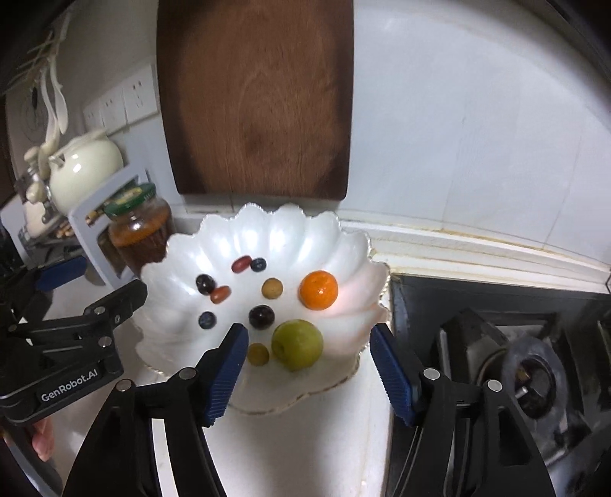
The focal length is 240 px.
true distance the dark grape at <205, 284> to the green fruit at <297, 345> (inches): 6.1
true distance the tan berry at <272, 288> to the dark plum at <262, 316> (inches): 1.7
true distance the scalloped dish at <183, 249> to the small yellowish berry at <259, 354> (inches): 7.1
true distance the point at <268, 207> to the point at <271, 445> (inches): 12.4
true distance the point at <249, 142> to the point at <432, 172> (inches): 9.7
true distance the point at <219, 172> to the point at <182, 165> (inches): 2.7
